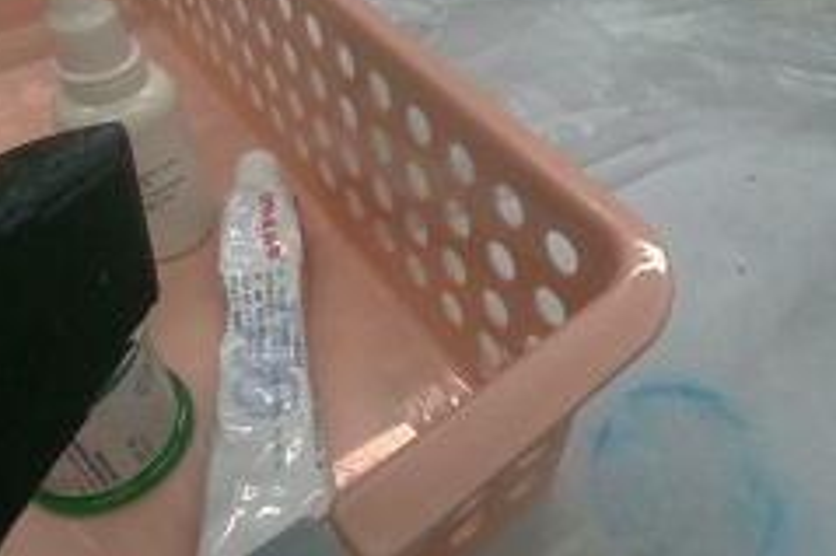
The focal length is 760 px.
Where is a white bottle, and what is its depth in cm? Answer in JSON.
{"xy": [117, 89], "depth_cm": 18.4}
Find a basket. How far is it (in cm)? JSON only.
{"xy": [487, 274], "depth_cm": 16.6}
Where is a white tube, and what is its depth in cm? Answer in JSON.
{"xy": [271, 484], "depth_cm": 16.4}
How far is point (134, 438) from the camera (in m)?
0.16
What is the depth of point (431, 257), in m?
0.18
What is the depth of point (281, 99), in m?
0.22
